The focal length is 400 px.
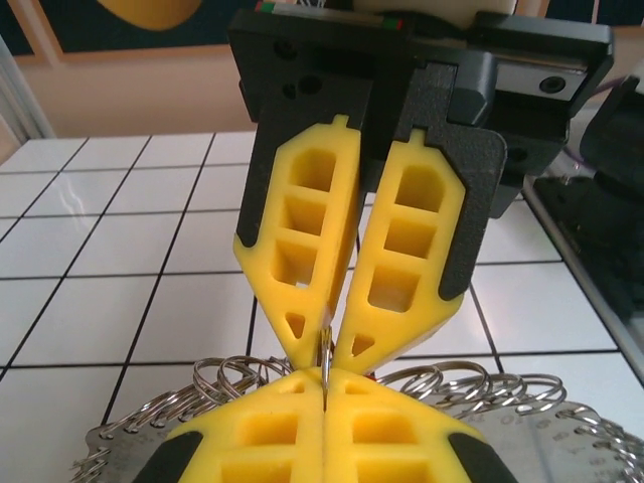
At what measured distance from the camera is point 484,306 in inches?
13.90

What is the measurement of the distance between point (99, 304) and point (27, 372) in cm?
7.6

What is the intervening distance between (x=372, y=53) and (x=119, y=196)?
0.481 m

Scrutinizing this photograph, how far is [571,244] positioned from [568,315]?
9.5 centimetres

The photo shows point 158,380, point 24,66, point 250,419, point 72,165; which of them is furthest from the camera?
point 24,66

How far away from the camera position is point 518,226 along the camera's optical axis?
427 millimetres

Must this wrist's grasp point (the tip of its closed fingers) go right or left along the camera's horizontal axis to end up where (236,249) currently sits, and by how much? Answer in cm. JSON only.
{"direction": "left", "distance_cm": 2.2}

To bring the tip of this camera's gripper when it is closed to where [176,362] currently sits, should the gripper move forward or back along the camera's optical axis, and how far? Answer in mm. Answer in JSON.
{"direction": "forward", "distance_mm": 231}

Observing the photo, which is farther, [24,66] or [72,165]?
[24,66]

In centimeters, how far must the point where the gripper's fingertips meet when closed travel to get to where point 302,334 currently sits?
1.4

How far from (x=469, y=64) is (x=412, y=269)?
0.168 ft

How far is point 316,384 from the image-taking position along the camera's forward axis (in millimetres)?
82

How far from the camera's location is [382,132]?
11.3 centimetres

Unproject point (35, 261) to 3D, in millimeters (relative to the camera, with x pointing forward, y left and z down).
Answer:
(419, 302, 18)

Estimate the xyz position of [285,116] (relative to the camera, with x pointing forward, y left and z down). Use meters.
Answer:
(0.102, 0.009, -0.033)

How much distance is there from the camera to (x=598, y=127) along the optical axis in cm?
33.3

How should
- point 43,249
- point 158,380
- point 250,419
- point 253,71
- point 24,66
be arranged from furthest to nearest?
1. point 24,66
2. point 43,249
3. point 158,380
4. point 253,71
5. point 250,419

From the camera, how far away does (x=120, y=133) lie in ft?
2.203

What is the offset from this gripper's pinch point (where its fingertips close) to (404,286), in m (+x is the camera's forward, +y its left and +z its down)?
(0.004, -0.019, -0.024)

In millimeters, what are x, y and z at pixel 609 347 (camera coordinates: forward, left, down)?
(318, -233, 84)

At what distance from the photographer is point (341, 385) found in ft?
0.269

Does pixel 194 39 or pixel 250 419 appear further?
pixel 194 39

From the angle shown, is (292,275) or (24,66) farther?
(24,66)

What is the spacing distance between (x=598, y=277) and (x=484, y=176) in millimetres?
353

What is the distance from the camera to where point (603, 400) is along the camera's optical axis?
0.286m

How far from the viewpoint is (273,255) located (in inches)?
3.88

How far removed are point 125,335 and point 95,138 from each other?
1.557ft
